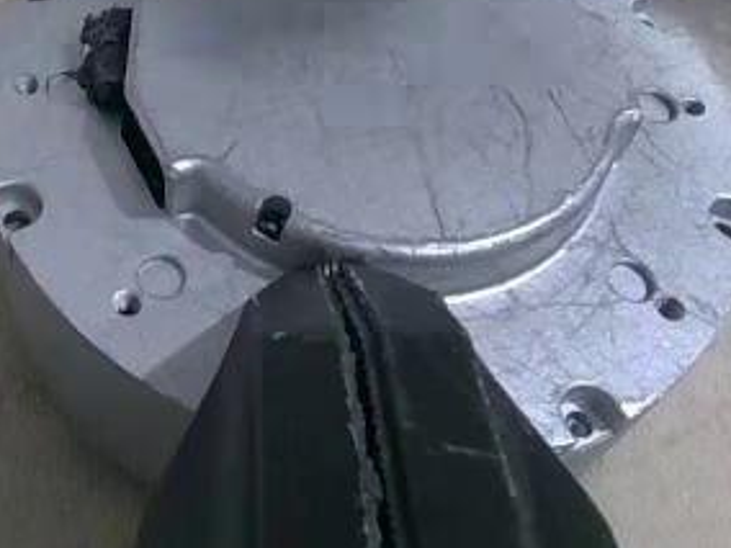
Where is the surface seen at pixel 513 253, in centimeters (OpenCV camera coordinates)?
(1.6, -0.2, 10.9)

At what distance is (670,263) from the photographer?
0.389 ft

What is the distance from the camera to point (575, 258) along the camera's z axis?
0.379 ft

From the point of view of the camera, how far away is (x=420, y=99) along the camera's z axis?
0.116 meters

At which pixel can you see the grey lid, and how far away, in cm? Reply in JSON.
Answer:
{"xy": [371, 106], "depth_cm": 11.4}

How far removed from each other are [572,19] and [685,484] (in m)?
0.068

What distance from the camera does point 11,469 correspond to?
5.11 inches

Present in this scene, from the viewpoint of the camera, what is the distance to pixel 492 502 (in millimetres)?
64

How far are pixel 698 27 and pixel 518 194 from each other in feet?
0.403

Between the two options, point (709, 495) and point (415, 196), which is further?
point (709, 495)

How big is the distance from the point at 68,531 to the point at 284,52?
6.5 cm

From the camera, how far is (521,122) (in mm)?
117

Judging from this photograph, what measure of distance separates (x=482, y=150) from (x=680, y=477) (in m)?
0.065

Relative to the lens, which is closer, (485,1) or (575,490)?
(575,490)

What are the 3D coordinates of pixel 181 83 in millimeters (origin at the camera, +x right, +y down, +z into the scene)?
(-20, -21, 112)

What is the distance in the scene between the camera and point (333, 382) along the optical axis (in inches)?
2.85

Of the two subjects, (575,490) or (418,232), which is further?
(418,232)

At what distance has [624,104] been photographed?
123 mm
